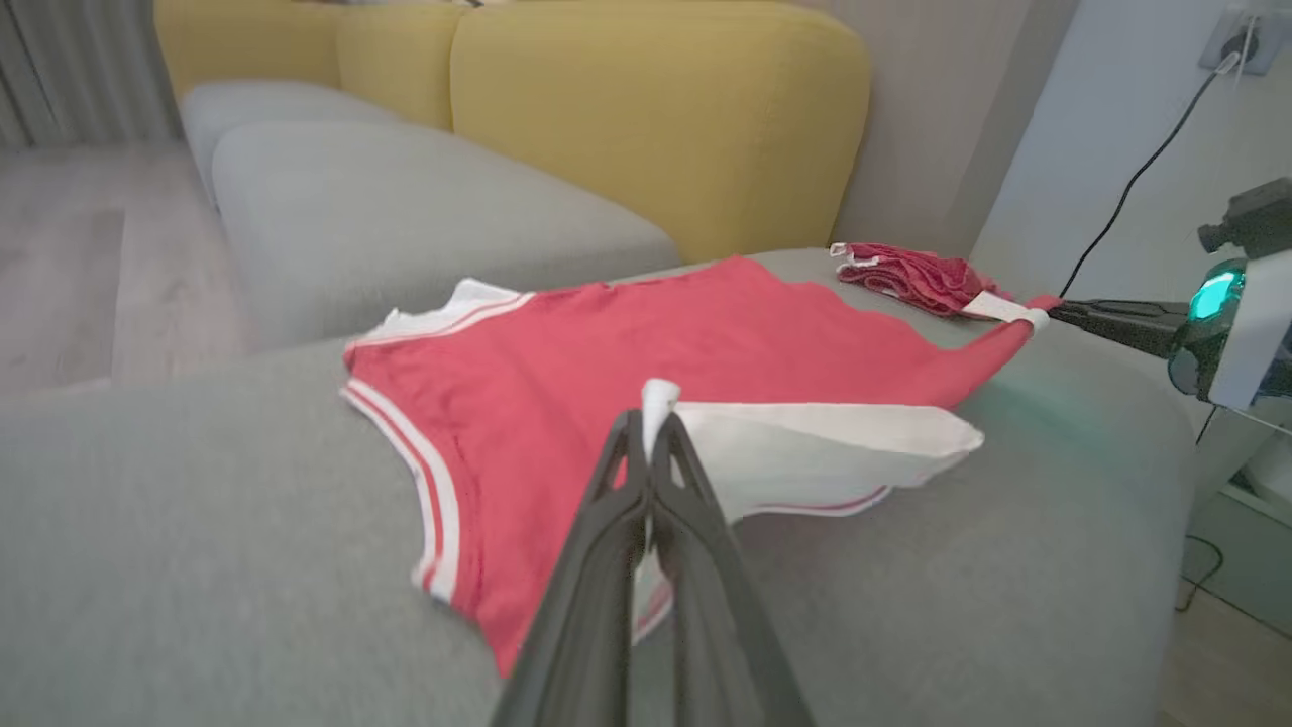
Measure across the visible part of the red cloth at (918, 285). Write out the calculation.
Physical size ≈ 5.3 cm
Edges: (915, 305), (925, 253)
Size in the image = √((925 - 915)² + (305 - 253)²) = 53 px
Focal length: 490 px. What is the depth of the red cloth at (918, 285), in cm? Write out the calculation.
Depth = focal length × physical size / size in the image = 490 × 5.3 / 53 = 49.0 cm
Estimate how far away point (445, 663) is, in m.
0.169
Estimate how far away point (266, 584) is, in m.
0.184
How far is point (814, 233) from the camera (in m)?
0.912
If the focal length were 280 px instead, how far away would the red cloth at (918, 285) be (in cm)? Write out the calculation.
Depth = focal length × physical size / size in the image = 280 × 5.3 / 53 = 28.0 cm
